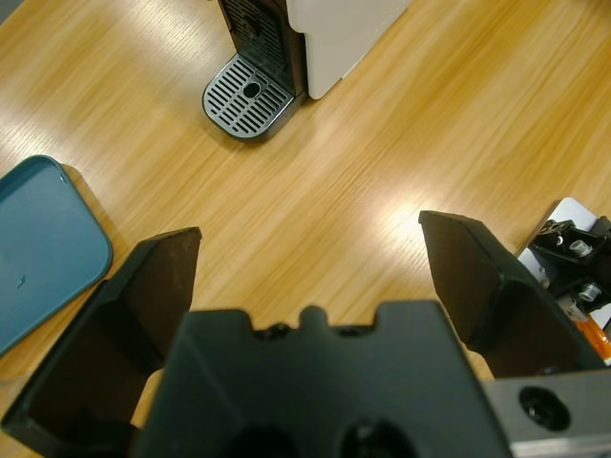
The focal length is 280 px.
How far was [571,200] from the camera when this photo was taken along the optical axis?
0.294 meters

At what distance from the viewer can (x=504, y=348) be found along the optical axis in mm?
81

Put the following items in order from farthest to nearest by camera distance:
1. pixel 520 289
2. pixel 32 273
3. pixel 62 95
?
pixel 62 95
pixel 32 273
pixel 520 289

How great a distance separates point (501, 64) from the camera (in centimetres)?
32.4

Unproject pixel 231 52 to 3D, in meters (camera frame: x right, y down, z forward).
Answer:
(-0.095, -0.232, 0.335)

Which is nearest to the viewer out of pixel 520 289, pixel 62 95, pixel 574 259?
pixel 520 289

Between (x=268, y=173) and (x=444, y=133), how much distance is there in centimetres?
20.2

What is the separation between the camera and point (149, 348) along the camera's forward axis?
85 millimetres

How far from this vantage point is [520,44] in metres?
0.326

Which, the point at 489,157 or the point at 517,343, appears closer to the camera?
the point at 517,343

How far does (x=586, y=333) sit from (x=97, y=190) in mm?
536

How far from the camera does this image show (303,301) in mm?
301

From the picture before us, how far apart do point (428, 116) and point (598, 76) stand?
215mm

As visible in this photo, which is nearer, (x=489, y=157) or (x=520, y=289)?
(x=520, y=289)

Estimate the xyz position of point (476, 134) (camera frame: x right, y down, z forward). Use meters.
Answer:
(0.184, -0.126, 0.316)

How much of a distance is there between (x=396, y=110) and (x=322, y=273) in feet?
0.666

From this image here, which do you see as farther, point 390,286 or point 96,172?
point 96,172

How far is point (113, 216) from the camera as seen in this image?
0.318 meters

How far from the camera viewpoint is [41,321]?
0.299m

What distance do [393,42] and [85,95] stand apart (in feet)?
1.222

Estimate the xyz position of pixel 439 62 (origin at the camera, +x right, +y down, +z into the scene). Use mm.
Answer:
(148, -214, 326)

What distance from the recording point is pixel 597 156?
0.309m

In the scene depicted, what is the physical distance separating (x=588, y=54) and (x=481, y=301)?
44.5 cm
